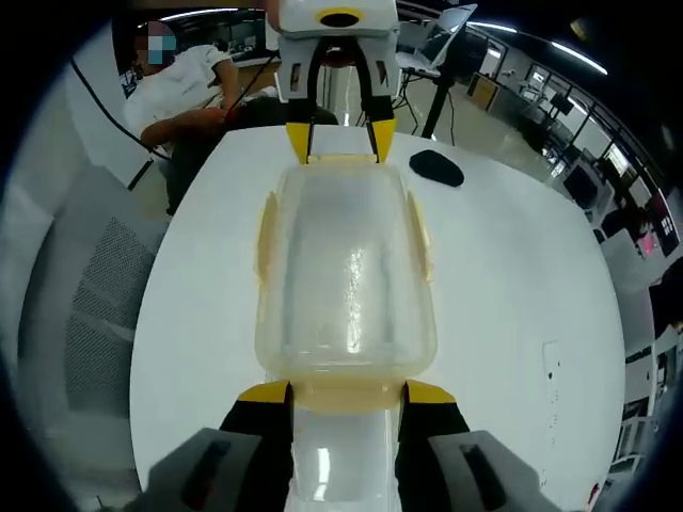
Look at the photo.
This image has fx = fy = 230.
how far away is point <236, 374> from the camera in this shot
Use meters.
0.193 meters, roughly.
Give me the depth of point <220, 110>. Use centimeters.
I'd say 51.0 centimeters.
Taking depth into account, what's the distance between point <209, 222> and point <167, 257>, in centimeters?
They're about 8.1 centimeters apart.
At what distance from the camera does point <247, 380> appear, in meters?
It's 0.193 meters away.
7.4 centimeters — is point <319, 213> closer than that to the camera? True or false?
False
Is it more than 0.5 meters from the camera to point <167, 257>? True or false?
False
